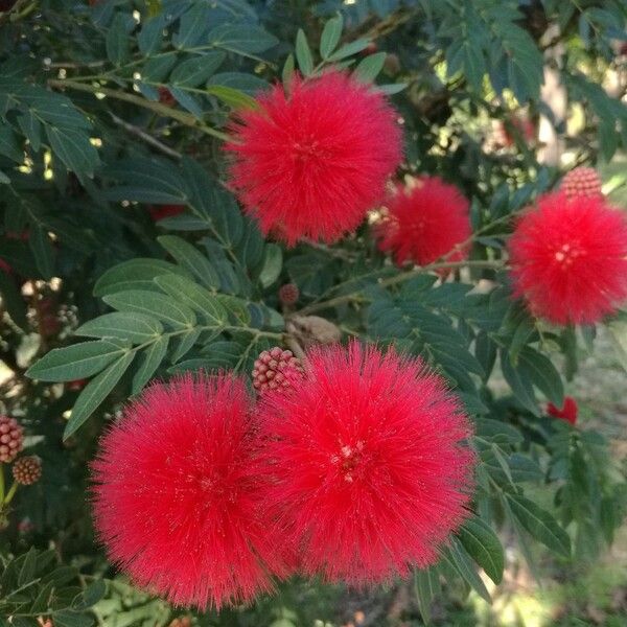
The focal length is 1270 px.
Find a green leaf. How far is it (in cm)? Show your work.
Location: (75, 361)
Endpoints: (26, 374), (125, 347)
Apparent span = sqrt((125 - 26)^2 + (374 - 347)^2) = 103 px
Physical span: about 2.8 cm
Distance from the camera = focal length * physical span / apparent span = 1270 * 2.8 / 103 = 34.5 cm
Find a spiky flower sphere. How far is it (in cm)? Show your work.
Location: (366, 464)
Endpoints: (355, 343), (374, 581)
Apparent span = sqrt((374 - 355)^2 + (581 - 343)^2) = 239 px
Physical span: about 5.9 cm
Distance from the camera = focal length * physical span / apparent span = 1270 * 5.9 / 239 = 31.4 cm
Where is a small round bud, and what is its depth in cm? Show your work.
Location: (276, 370)
Endpoints: (253, 381), (298, 360)
Apparent span = sqrt((298 - 253)^2 + (381 - 360)^2) = 50 px
Physical span: about 1.4 cm
Distance from the camera = focal length * physical span / apparent span = 1270 * 1.4 / 50 = 35.6 cm
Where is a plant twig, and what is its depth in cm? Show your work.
Location: (400, 280)
Endpoints: (298, 311), (501, 261)
Apparent span = sqrt((501 - 298)^2 + (311 - 261)^2) = 209 px
Physical span: about 7.7 cm
Distance from the camera = focal length * physical span / apparent span = 1270 * 7.7 / 209 = 46.8 cm
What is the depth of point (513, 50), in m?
0.503
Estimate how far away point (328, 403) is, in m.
0.313
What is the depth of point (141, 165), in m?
0.474
